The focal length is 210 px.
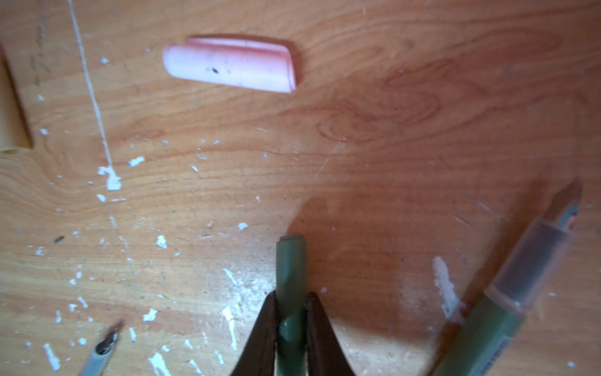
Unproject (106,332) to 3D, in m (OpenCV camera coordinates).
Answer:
(-0.124, 0.087, 0.134)

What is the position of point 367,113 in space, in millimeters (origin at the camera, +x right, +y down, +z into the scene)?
(27, -28, 86)

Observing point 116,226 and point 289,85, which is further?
point 116,226

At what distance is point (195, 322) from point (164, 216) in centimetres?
5.7

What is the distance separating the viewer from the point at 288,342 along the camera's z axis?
0.08 m

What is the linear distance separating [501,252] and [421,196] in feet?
0.11

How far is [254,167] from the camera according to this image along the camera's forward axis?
0.10 m

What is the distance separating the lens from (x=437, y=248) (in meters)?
0.09

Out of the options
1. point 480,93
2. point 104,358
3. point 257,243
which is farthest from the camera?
point 104,358

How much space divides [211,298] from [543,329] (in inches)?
5.52

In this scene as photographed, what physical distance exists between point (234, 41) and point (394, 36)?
65 millimetres

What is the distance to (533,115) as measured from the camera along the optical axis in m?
0.08

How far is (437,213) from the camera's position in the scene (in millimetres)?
86

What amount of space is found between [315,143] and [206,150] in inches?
2.11

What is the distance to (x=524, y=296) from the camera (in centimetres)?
7.7

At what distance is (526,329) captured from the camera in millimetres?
85

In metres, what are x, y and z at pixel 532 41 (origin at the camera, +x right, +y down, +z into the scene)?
(0.077, -0.046, 0.073)

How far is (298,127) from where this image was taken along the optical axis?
92 mm

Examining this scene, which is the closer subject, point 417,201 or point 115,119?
point 417,201

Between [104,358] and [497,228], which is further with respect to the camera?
[104,358]

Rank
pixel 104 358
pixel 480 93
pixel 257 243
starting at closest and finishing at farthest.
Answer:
1. pixel 480 93
2. pixel 257 243
3. pixel 104 358

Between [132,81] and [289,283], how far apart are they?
0.402ft

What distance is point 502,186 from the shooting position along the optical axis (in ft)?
0.26
